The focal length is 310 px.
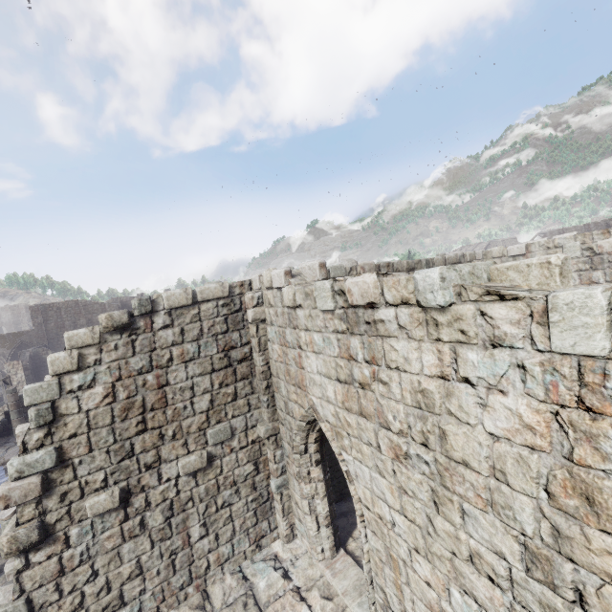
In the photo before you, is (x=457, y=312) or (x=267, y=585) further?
(x=267, y=585)

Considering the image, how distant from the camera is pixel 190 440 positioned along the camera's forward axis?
6.99 meters

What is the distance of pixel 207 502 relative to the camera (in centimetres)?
721

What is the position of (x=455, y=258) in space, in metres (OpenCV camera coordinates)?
(5.75, -1.82, 11.77)

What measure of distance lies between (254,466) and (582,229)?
51517mm

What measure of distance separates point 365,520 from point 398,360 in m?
3.28

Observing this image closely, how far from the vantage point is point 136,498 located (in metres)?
6.48

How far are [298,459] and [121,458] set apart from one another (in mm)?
3701

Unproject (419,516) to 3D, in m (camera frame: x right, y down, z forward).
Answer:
(1.46, 2.71, 3.93)

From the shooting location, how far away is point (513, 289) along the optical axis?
2.75 metres

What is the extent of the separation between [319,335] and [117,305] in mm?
54885

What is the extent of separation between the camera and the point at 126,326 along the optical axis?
6316 millimetres

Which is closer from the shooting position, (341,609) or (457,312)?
(457,312)

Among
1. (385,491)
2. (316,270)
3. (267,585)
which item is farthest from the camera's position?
(267,585)

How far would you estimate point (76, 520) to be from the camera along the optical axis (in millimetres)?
5953

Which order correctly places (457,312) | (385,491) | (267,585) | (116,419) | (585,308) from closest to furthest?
(585,308) → (457,312) → (385,491) → (116,419) → (267,585)

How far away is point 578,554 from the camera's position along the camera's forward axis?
2.40 meters

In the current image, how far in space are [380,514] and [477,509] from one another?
2.05 meters

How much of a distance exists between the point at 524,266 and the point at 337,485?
8524 mm

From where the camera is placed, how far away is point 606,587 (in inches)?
89.7

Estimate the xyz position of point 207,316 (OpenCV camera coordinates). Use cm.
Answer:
(-230, 26, 711)

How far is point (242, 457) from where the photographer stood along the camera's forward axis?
24.9 ft

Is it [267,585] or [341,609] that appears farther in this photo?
[267,585]
